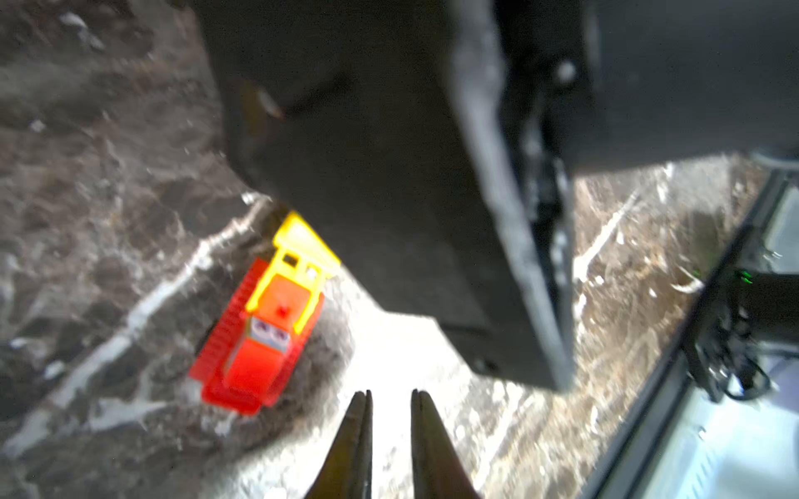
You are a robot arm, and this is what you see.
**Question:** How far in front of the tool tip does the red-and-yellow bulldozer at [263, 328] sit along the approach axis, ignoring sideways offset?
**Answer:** 0.6 cm

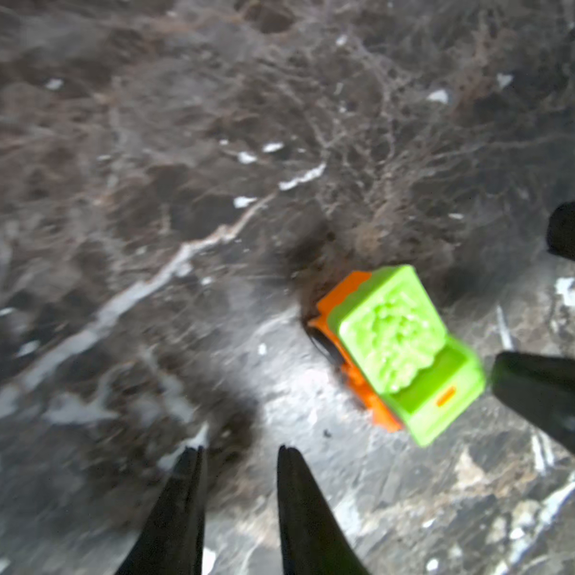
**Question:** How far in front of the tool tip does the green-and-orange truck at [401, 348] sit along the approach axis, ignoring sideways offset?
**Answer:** 0.6 cm

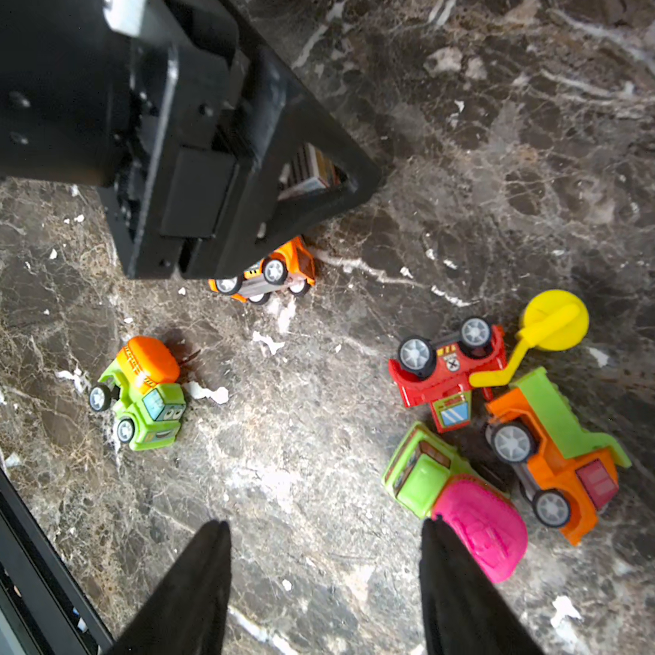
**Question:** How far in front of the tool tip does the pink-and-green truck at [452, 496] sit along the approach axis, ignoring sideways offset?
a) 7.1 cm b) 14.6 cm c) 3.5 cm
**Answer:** c

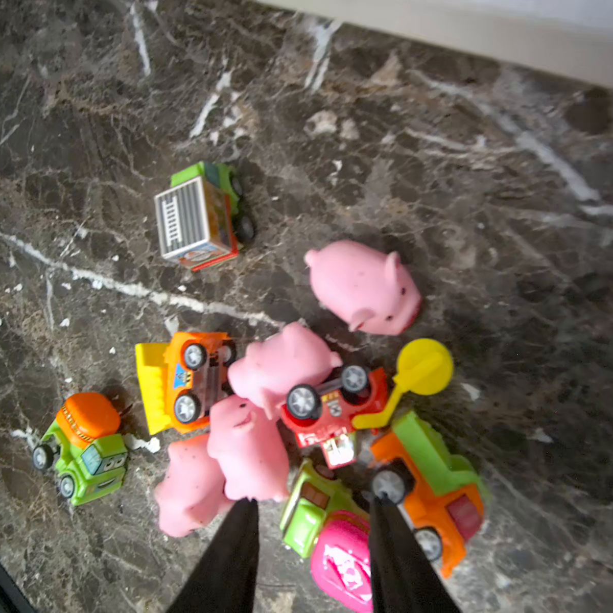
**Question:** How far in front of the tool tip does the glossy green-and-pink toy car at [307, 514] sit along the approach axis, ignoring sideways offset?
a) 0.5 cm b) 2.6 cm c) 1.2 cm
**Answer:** b

